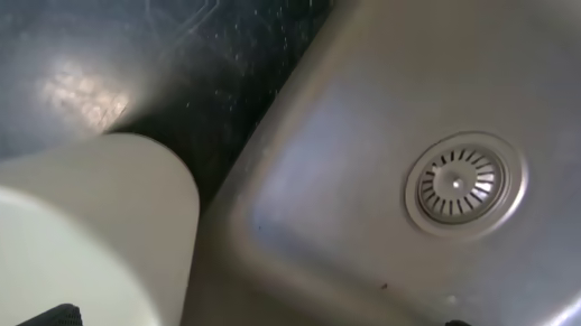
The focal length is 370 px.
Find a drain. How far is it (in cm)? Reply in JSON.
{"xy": [467, 178], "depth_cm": 15.5}
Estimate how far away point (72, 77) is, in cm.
13.9
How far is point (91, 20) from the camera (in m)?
0.129
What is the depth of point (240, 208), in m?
0.162
